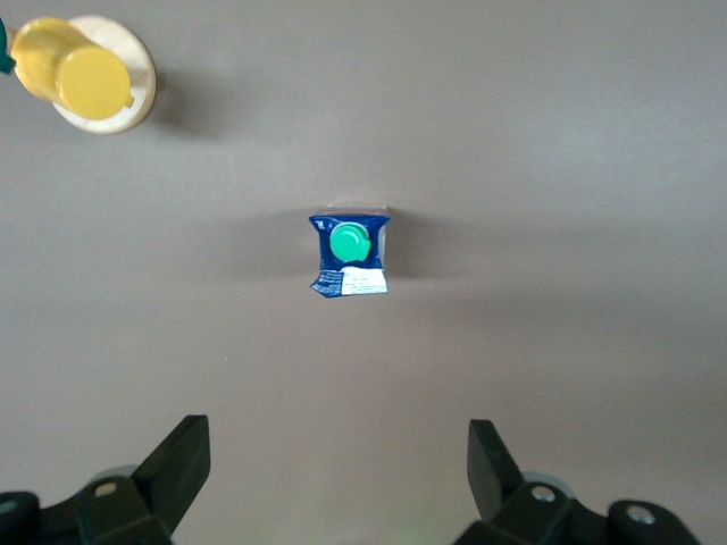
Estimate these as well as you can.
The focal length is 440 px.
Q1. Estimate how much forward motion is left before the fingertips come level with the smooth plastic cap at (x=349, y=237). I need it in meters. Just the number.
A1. 0.215

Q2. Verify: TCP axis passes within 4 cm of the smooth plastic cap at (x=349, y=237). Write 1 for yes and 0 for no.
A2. 0

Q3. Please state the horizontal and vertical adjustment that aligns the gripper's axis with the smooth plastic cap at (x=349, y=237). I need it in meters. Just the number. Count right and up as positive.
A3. -0.005, 0.077

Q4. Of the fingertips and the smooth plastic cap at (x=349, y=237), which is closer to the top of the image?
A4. the smooth plastic cap at (x=349, y=237)

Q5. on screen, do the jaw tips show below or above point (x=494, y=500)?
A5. above

